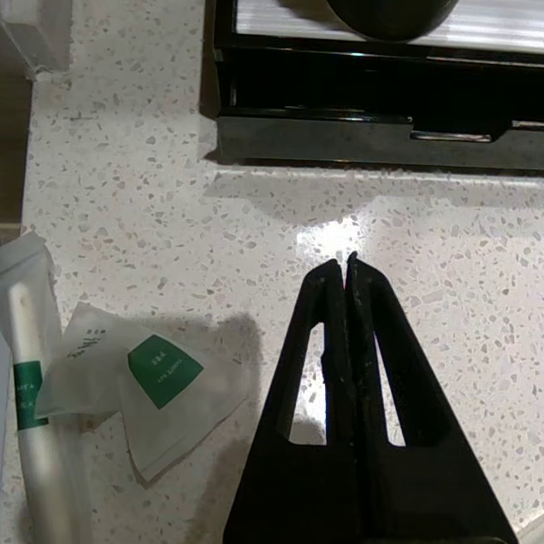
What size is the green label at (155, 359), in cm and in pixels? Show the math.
Physical span ≈ 2.7 cm
Endpoints: (140, 342), (182, 390)
Span in pixels = sqrt((182 - 140)^2 + (390 - 342)^2) = 64 px
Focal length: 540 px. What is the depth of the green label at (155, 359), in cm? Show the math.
Depth = focal length * physical span / span in pixels = 540 * 2.7 / 64 = 22.8 cm
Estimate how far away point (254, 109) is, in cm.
23.0
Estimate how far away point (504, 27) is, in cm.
23.3
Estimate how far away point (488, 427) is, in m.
0.27
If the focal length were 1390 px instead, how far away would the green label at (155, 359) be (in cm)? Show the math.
Depth = focal length * physical span / span in pixels = 1390 * 2.7 / 64 = 58.6 cm
